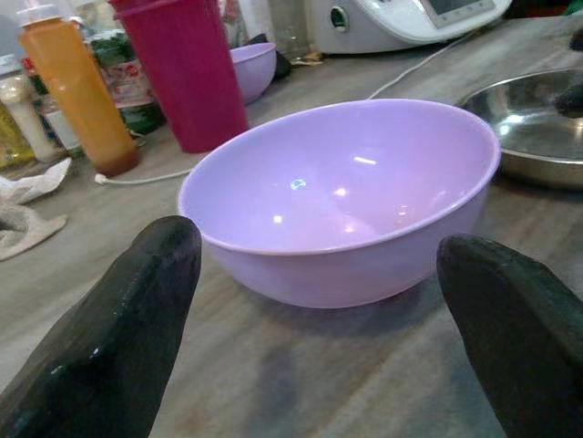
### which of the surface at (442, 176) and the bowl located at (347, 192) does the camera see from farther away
bowl located at (347, 192)

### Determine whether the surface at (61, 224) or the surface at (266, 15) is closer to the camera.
surface at (61, 224)

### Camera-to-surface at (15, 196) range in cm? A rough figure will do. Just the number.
41

